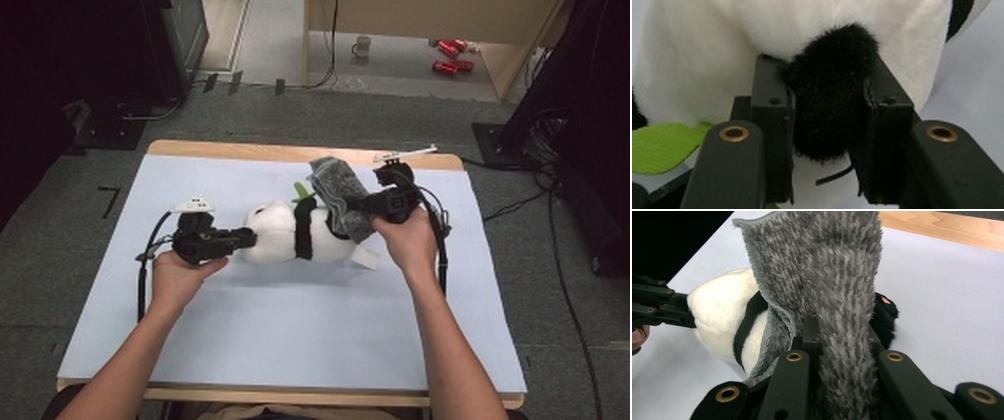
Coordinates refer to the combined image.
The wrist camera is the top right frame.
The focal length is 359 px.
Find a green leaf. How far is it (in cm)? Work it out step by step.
Position in the image: (652, 147)
Edge pixels: (650, 126), (652, 174)
Apparent size = sqrt((652 - 650)**2 + (174 - 126)**2) = 48 px
Actual size ~ 1.8 cm
Distance = focal length * actual size / apparent size = 359 * 1.8 / 48 = 13.5 cm
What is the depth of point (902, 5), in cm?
9.8
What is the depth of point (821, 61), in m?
0.089
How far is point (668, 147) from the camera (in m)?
0.129
